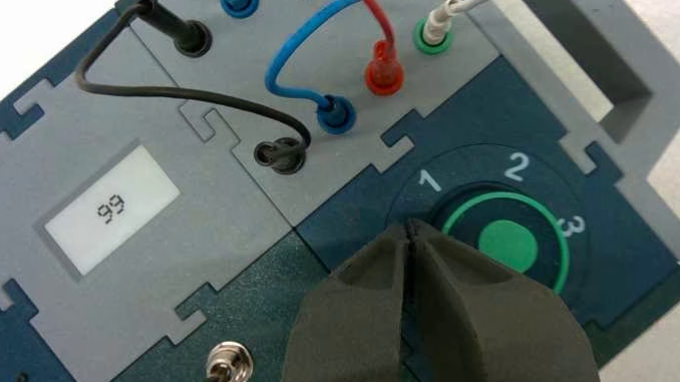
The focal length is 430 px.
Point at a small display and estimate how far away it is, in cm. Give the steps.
Location: (134, 191)
Edges: (63, 251), (161, 168)
Size in pixels = √((161 − 63)² + (251 − 168)²) = 128 px
Physical size ≈ 4.5 cm
Depth = focal length × physical size / size in pixels = 430 × 4.5 / 128 = 15.1 cm
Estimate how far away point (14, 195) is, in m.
0.149
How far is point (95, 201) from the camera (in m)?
0.148
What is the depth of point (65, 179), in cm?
14.9
